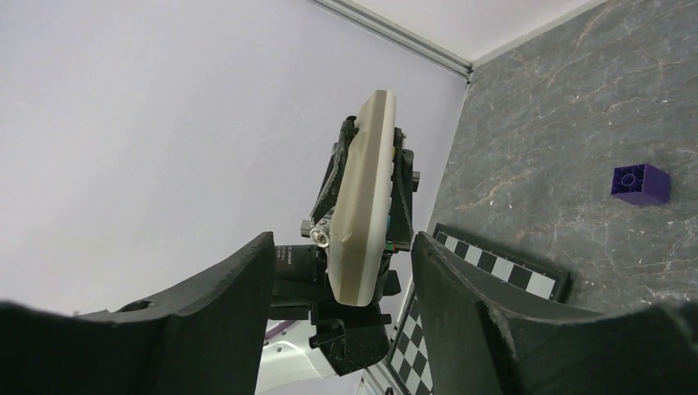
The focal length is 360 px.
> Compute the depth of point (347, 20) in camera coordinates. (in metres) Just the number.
0.80
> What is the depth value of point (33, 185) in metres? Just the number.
0.64
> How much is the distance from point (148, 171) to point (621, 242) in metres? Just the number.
0.77
